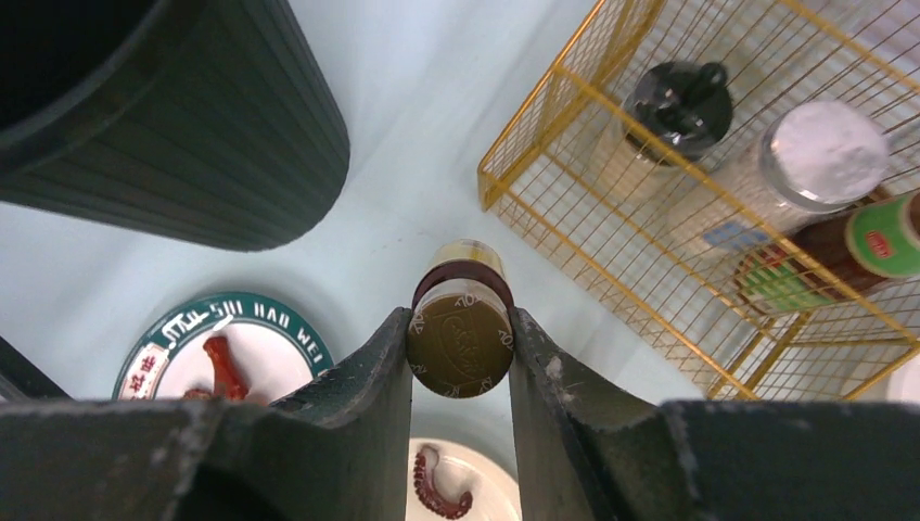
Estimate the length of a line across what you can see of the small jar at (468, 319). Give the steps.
Physical span ≈ 2.4 cm
Endpoints: (412, 319), (508, 319)
Span in pixels = 508 - 412 = 96 px
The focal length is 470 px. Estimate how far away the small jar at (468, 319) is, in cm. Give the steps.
Distance from the camera = focal length × physical span / span in pixels = 470 × 2.4 / 96 = 11.8 cm
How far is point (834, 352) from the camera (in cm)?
38.9
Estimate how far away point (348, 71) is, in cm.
46.0
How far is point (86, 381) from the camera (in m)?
0.420
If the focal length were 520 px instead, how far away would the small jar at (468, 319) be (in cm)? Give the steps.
Distance from the camera = focal length × physical span / span in pixels = 520 × 2.4 / 96 = 13.0 cm
